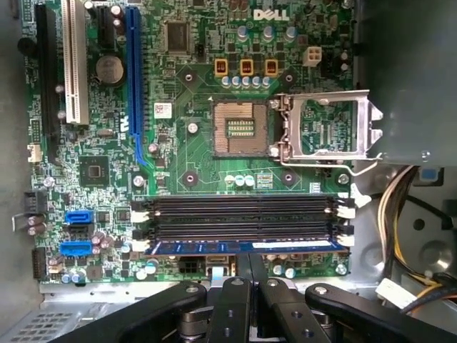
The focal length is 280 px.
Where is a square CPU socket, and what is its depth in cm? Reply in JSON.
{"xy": [242, 128], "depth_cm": 21.1}
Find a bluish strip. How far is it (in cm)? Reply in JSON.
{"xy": [215, 246], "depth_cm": 19.8}
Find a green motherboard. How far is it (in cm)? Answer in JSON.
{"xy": [193, 153], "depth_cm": 21.2}
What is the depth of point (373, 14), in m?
0.200
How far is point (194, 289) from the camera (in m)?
0.107
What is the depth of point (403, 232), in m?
0.233
